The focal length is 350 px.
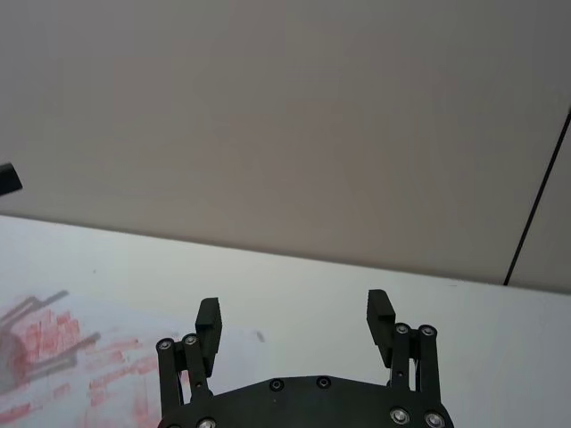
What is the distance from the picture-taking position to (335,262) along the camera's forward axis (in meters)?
0.471

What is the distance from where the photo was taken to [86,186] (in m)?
0.474

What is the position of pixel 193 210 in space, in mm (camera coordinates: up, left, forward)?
(4, 126, 467)

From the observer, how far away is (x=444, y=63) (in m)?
0.338

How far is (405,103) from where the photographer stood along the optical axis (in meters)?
0.362

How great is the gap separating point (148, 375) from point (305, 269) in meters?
0.208

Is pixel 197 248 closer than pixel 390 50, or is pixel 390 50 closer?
pixel 390 50

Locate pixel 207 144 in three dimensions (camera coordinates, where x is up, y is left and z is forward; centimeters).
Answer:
(8.3, 9.6, 41.9)

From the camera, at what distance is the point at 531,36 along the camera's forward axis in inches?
12.42

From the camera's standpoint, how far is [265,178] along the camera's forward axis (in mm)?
428

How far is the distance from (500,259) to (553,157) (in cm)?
13.7

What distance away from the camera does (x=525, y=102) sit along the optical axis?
344 mm

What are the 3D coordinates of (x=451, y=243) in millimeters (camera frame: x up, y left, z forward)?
(-37, -205, 436)

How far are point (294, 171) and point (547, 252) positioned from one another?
1.052ft

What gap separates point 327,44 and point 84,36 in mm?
266

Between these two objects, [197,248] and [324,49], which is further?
[197,248]

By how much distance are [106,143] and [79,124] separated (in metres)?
0.038

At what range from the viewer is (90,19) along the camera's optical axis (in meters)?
0.370

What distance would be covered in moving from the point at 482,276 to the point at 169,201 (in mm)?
422

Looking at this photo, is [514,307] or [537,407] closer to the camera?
[537,407]

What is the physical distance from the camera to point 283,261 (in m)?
0.449
